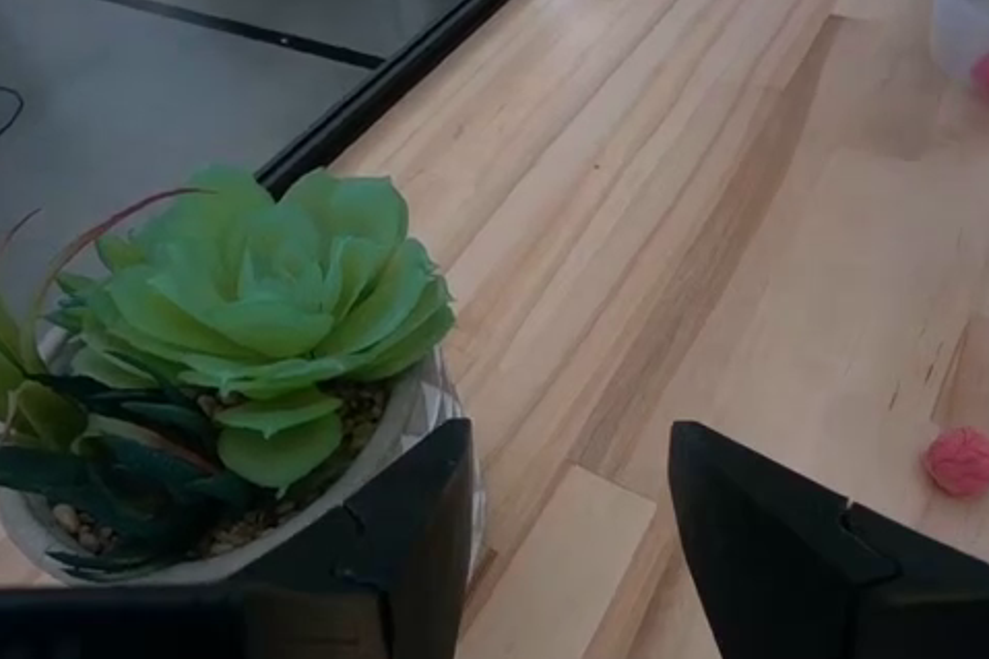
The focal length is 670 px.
Robot, is the potted plant @ [234, 383] under 7 in from your finger tips? True or false?
True
